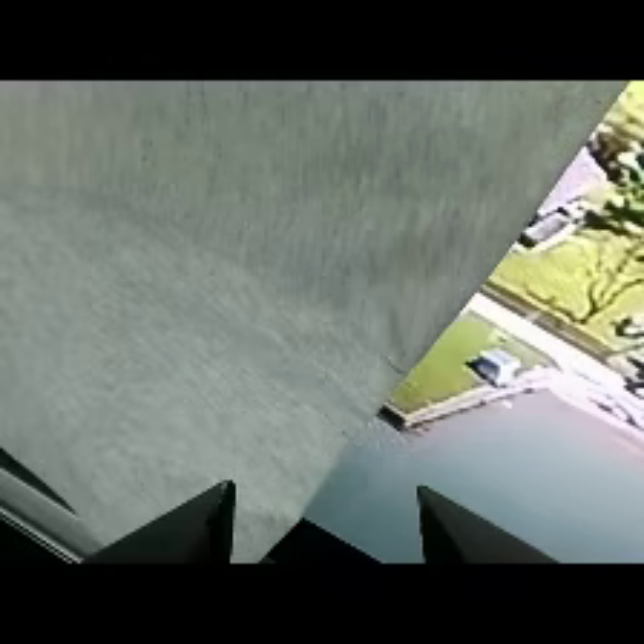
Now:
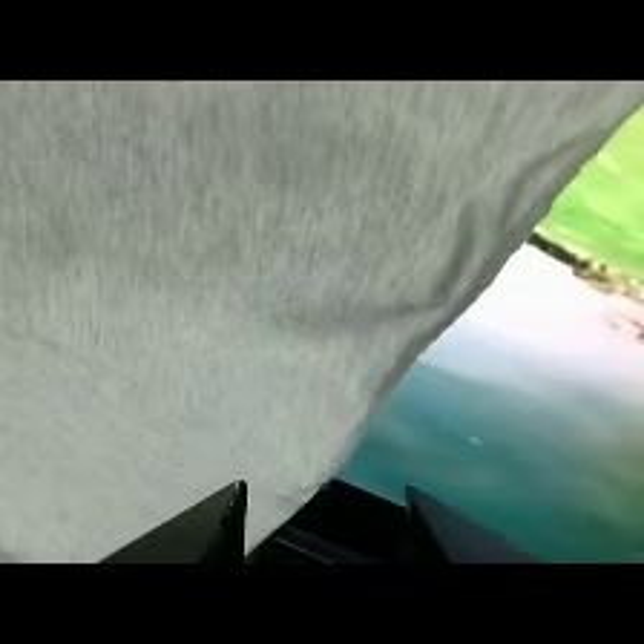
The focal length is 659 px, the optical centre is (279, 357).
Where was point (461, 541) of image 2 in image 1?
on the gripper
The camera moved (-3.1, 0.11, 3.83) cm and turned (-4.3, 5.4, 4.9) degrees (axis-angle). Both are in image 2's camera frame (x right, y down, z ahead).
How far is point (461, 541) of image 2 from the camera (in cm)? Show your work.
Same point in image 1: it moves with the camera, so can't triangulate
Estimated depth ≈ 14.7 cm
